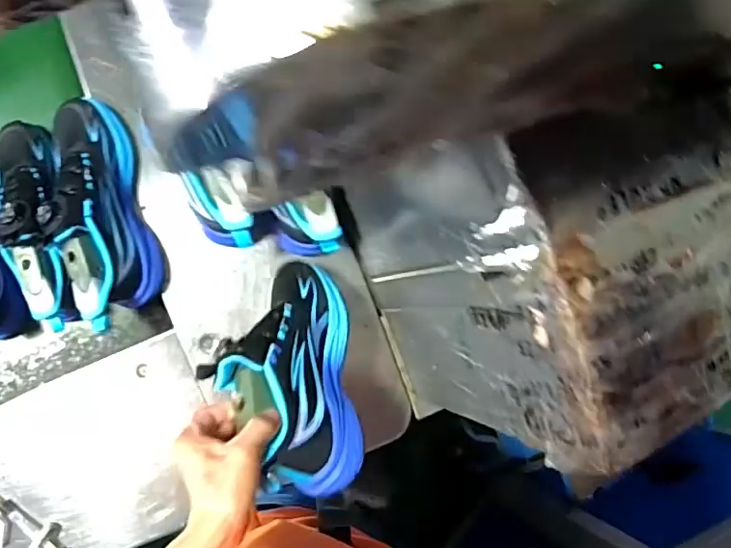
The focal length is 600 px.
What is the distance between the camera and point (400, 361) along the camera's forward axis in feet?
2.538

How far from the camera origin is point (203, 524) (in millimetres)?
424

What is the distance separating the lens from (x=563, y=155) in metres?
0.367

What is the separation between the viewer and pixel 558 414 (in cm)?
40.8

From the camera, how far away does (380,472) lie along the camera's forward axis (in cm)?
157.1
